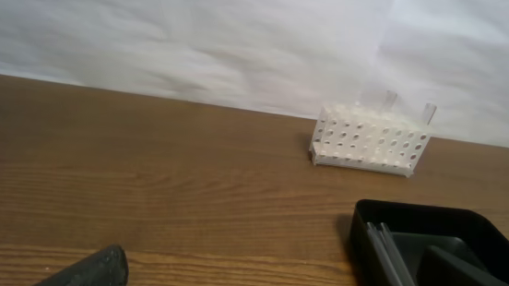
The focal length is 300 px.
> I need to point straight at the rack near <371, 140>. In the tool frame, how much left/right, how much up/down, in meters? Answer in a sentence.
In the end effector's frame, pointing the fingers straight at the rack near <371, 140> calls for a shift of 0.152 metres to the right and 0.121 metres down.
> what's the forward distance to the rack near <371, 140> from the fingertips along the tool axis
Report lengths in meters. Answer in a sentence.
The rack near <371, 140> is 0.377 metres ahead.
